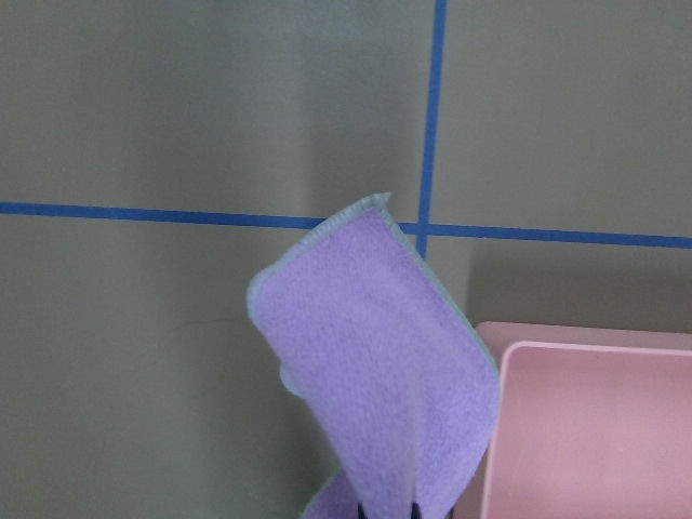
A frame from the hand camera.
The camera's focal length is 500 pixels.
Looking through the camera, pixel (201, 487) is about 46.2 centimetres away.
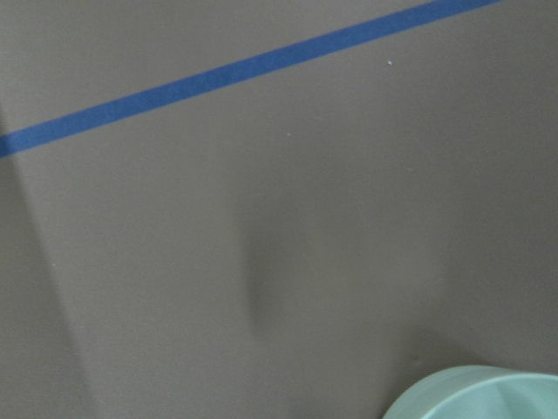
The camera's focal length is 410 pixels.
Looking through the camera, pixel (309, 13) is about 19.8 centimetres away.
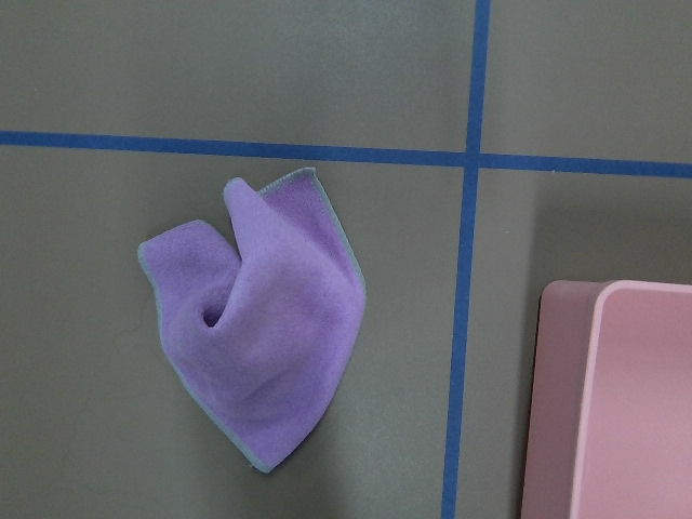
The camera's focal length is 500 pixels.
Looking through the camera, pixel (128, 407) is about 36.7 centimetres away.
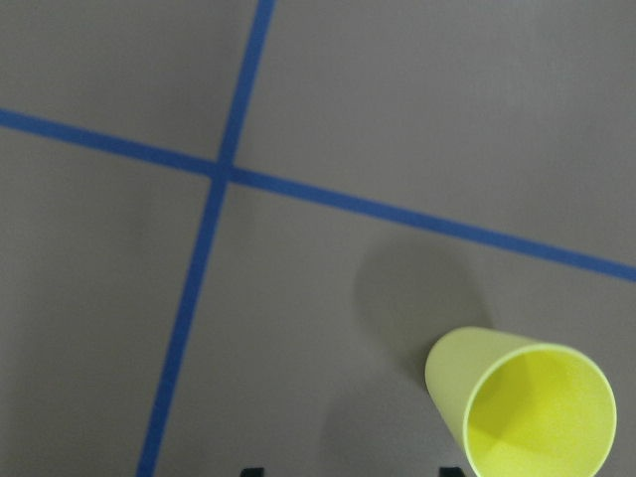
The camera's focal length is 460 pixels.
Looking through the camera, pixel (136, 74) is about 26.5 centimetres away.
